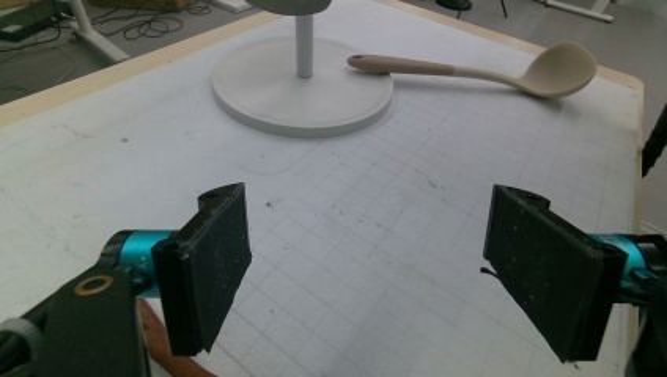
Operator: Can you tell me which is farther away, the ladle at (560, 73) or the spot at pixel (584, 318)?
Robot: the ladle at (560, 73)
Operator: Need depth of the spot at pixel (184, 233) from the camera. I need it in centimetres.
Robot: 7.2 centimetres
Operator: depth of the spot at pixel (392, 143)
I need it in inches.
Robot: 13.6 inches
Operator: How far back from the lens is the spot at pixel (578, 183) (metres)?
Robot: 0.331 metres
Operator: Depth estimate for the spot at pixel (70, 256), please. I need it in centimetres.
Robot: 22.8 centimetres
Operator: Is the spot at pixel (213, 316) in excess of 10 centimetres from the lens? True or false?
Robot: false
